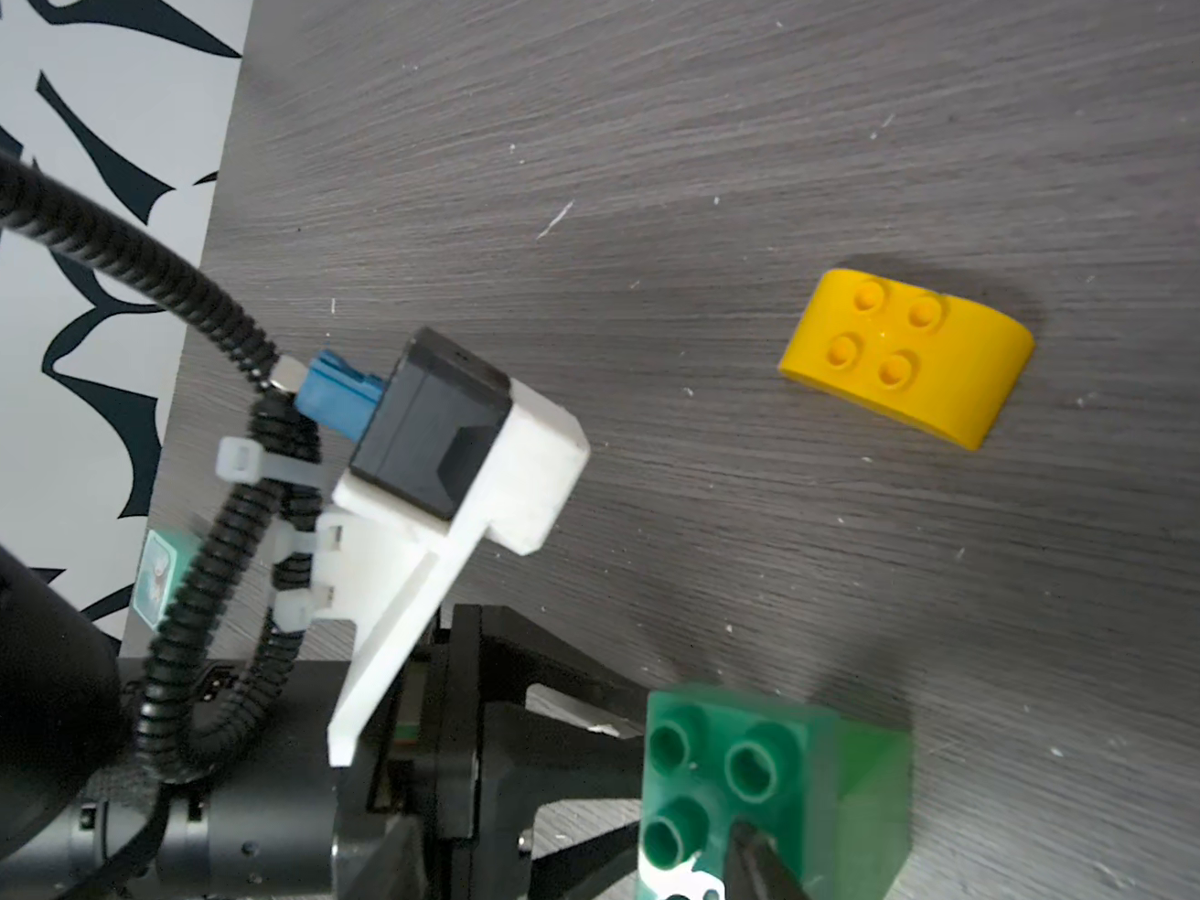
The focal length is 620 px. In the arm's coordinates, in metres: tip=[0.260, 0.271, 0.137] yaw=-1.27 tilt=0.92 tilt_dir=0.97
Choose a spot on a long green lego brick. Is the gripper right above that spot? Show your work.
Long green lego brick: pixel (751, 757)
Going straight down, the gripper lands at: (672, 814)
Error right in the picture: about 0.014 m
Error up in the picture: about 0.010 m
Picture right, in the arm's axes = (cos(yaw), sin(yaw)) = (cos(-1.27), sin(-1.27)) = (0.296, -0.955)
Picture up, in the arm's axes = (-sin(yaw), cos(yaw)) = (0.955, 0.296)
Move = error right * picture right + error up * picture up = 0.014 * (0.296, -0.955) + 0.010 * (0.955, 0.296) = (0.014, -0.010) m
Goal = tip + move = (0.260, 0.271) + (0.014, -0.010) = (0.274, 0.261) m
Length of the move = sqrt(0.014^2 + (-0.010)^2) = 0.017 m
Lined up (within 0.02 m)? 0.017 < 0.02, so yes
